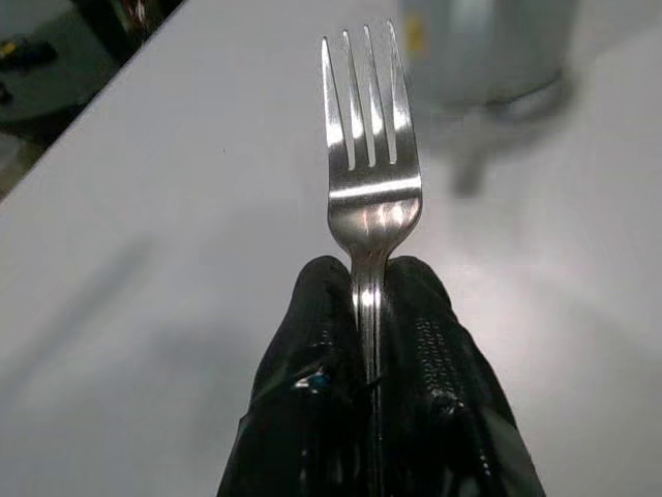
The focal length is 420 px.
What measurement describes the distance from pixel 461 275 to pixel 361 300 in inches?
2.49

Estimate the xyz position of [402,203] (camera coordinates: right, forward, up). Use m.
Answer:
(0.020, 0.113, 0.011)

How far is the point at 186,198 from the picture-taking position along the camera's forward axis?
0.217 m

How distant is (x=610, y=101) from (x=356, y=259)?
0.146 m

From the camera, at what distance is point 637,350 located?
122 mm

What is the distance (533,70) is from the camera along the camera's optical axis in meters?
0.178

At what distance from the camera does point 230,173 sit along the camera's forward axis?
21.8 cm

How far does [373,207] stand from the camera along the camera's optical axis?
0.113 metres

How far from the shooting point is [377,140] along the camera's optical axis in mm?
122

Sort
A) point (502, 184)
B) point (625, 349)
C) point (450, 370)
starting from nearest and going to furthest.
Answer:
point (450, 370) → point (625, 349) → point (502, 184)

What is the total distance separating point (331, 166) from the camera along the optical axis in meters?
0.119

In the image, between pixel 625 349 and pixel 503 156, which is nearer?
pixel 625 349

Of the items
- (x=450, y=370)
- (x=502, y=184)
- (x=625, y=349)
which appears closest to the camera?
(x=450, y=370)

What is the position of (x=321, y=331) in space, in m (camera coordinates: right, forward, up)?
(-0.001, 0.070, -0.014)

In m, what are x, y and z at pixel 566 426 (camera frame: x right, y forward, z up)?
(0.066, 0.116, -0.050)

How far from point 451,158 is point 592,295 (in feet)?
0.253

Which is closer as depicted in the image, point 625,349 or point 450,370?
point 450,370

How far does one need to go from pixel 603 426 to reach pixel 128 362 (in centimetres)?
16.5

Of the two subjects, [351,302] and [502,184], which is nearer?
[351,302]

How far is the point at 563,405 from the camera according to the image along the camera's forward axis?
119 mm

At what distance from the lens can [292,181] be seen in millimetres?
201

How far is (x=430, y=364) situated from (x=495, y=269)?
0.306 ft

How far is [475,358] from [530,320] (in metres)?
0.081
